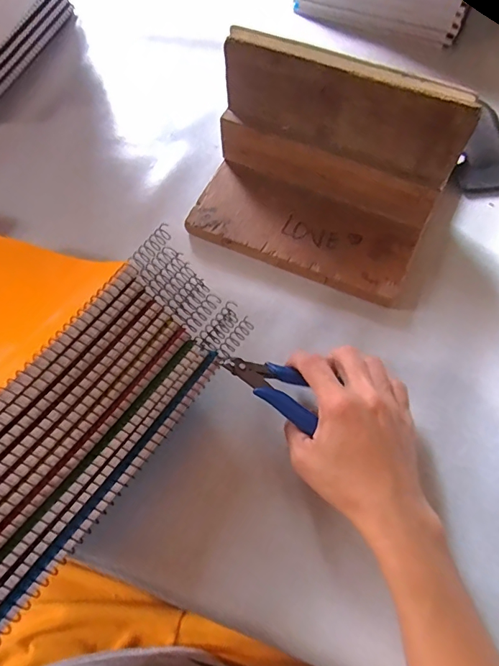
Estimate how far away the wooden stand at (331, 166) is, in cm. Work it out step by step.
Edge pixels: (224, 43), (477, 123)
Actual size ≈ 22.7 cm
Size in the image = sqrt((477 - 224)^2 + (123 - 43)^2) = 265 px
Focal length ≈ 430 px
Distance from the camera = focal length * actual size / size in the image = 430 * 22.7 / 265 = 36.8 cm
